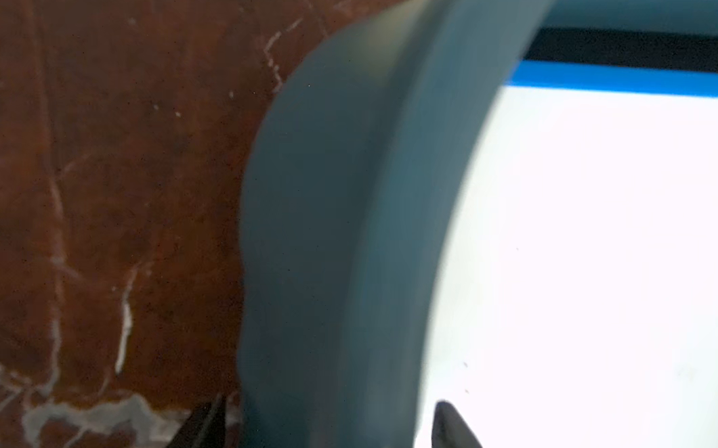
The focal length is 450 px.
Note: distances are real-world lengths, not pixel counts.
Please determine how far apart the spot at pixel (34, 224) and the spot at pixel (231, 124) are.
=> ~1.6 in
Compute the norm of the vector from the spot at pixel (240, 252) to the spot at pixel (197, 189).
=> ~0.7 in
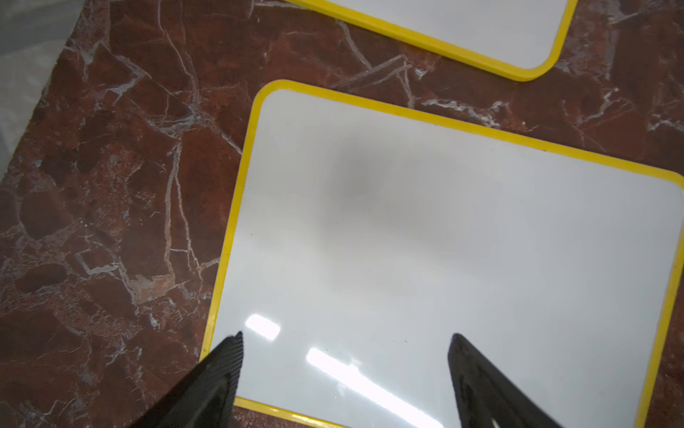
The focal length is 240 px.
Please determine how far apart the spot at pixel (397, 18) and the spot at pixel (350, 94) are.
=> ~2.2 in
Compute the norm of the vector from the spot at pixel (394, 52) to the spot at pixel (572, 296).
=> ~7.7 in
